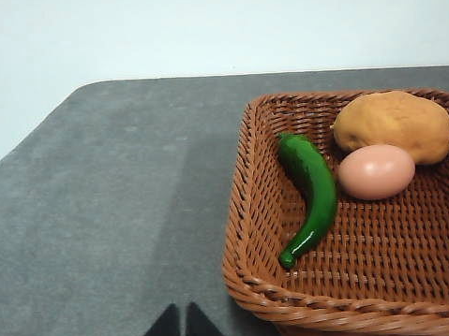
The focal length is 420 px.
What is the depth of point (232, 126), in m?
0.530
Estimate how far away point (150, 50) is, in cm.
69.8
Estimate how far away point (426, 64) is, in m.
0.668
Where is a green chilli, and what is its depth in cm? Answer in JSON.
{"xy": [309, 196], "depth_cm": 32.9}
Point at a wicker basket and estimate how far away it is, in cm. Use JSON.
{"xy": [251, 280], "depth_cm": 21.2}
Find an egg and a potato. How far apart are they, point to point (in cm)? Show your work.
Egg: pixel (375, 171), depth ≈ 32.6 cm
Potato: pixel (394, 126), depth ≈ 35.0 cm
Offset across the image ≈ 4.7 cm
Depth offset = 35.0 − 32.6 = 2.4 cm
Total distance = √(offset across the image² + depth offset²) = √(4.7² + 2.4²) = 5.3 cm
